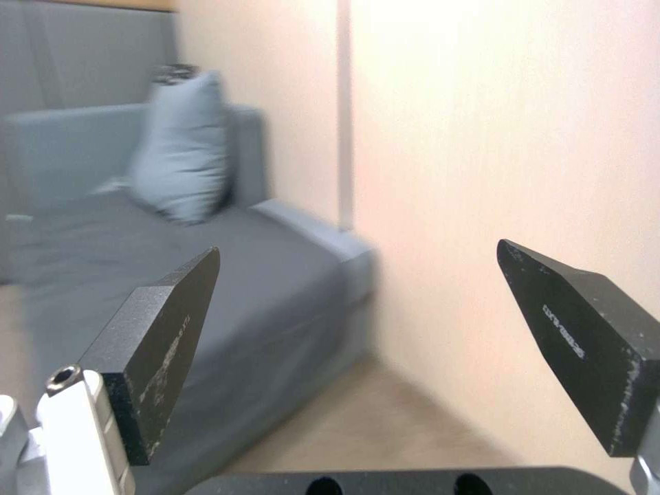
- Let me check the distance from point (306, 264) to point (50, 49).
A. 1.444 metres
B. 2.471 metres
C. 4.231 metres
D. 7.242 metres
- A
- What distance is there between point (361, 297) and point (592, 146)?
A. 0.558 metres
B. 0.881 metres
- A
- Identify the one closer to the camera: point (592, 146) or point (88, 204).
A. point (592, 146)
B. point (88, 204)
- A
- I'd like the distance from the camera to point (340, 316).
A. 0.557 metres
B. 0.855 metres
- B
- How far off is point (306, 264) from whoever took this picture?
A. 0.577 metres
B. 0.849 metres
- B
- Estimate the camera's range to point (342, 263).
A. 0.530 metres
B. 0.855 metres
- B
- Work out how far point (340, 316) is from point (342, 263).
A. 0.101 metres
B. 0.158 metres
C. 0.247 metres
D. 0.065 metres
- A
